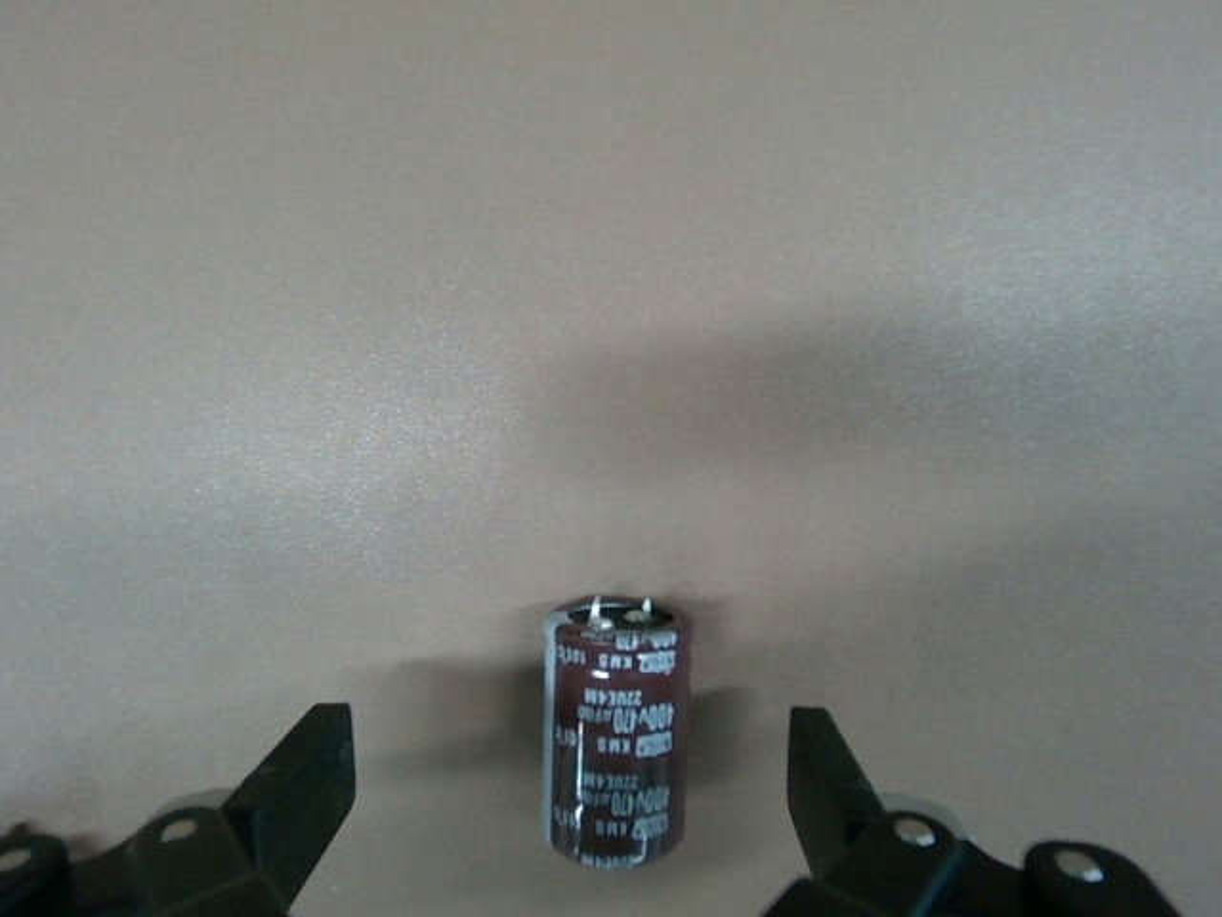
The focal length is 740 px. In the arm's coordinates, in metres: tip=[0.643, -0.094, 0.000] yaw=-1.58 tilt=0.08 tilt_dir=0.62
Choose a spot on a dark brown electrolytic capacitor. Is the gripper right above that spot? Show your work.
Dark brown electrolytic capacitor: pixel (615, 738)
Going straight down, the gripper lands at: (570, 746)
Error right in the picture ~ 0.012 m
Error up in the picture ~ 0.011 m
Picture right, in the arm's axes = (cos(yaw), sin(yaw)) = (cos(-1.58), sin(-1.58)) = (-0.009, -1.000)
Picture up, in the arm's axes = (-sin(yaw), cos(yaw)) = (1.000, -0.009)
Move = error right * picture right + error up * picture up = 0.012 * (-0.009, -1.000) + 0.011 * (1.000, -0.009) = (0.011, -0.012) m
New position = tip + move = (0.643, -0.094) + (0.011, -0.012) = (0.654, -0.106) m
Length of the move = sqrt(0.011**2 + (-0.012)**2) = 0.016 m
Lined up (within 0.02 m)? 0.016 < 0.02, so yes
